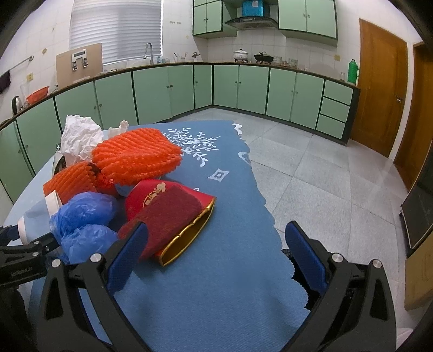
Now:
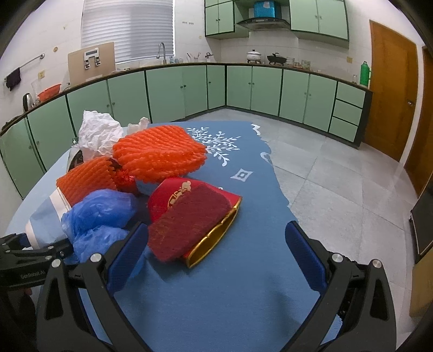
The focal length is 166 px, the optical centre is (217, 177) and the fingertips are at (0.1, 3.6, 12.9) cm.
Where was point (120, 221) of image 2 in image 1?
[102, 221]
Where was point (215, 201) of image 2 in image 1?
[186, 202]
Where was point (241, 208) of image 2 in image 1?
[215, 208]
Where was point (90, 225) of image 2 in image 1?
[76, 225]
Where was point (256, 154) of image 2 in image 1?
[234, 153]
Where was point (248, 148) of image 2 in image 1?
[227, 148]
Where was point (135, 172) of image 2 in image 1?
[112, 175]
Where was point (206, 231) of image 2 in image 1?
[178, 230]
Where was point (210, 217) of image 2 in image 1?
[182, 217]
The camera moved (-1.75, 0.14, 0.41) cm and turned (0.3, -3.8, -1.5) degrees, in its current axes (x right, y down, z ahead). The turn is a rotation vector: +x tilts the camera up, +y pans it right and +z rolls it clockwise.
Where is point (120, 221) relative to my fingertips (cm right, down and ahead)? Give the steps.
Match in image 1: (102, 221)
Lens distortion: too large to triangulate
Estimated depth ≈ 11.8 cm
Right of the camera ≈ -8.1 cm
Down from the camera ≈ 3.7 cm
From the fingertips = (right, down, depth) − fingertips = (-8.1, 3.7, 11.8) − (0.1, 3.6, 12.9) = (-8.2, 0.1, -1.1) cm
Between the fingers? no
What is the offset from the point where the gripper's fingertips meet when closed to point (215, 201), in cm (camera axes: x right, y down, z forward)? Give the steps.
Match in image 1: (186, 202)
Lens distortion: small
Corrected for the turn = (186, 202) rotated by (-0.3, 3.8, 1.5) degrees = (197, 202)
Shift in x = 197 − 215 = -18 px
Pixels from centre = 197 − 217 = -20 px
Depth = (focal length × move right − pixels from centre × move ahead) / shift = (166 × (-1.75) − (-20) × 0.41) / (-18) = (-290.5 − (-8.2)) / (-18) = -282.3 / (-18) = 15.7 cm
Right of the camera = (x − centre x) × depth / focal length = (215 − 217) × 15.7 / 166 = -0.2 cm
Down from the camera = (y − centre y) × depth / focal length = (201 − 177) × 15.7 / 166 = 2.3 cm
From the fingertips = (right, down, depth) − fingertips = (-0.2, 2.3, 15.7) − (0.1, 3.6, 12.9) = (-0.3, -1.3, 2.8) cm
Between the fingers? no
